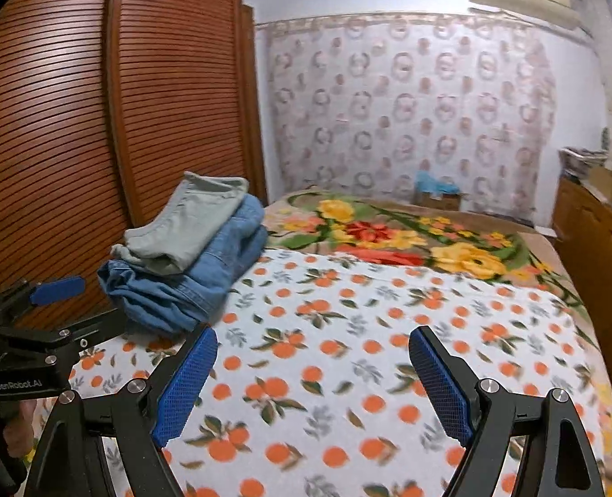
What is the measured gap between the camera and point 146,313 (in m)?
0.34

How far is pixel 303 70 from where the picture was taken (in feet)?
6.45

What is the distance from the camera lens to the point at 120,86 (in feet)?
2.33

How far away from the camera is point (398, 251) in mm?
1035

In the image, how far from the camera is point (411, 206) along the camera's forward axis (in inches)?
56.33

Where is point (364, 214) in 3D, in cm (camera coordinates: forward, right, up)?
(136.8, 29.0, 17.3)

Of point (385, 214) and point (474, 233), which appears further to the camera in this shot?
point (385, 214)

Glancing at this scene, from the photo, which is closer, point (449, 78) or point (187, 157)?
point (187, 157)

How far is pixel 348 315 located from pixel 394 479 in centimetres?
23.4

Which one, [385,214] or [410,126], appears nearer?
[385,214]

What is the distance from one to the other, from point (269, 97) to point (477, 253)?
212.5 cm

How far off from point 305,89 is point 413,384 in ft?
7.61

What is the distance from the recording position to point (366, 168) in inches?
83.50

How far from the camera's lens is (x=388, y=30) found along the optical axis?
1.53 m

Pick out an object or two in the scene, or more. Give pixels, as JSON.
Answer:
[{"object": "slatted brown wooden wardrobe doors", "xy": [68, 106]}]

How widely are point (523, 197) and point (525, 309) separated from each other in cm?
185.4

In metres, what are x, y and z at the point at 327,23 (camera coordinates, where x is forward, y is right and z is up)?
(1.690, 0.160, 1.832)

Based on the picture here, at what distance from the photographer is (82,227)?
73.2 cm
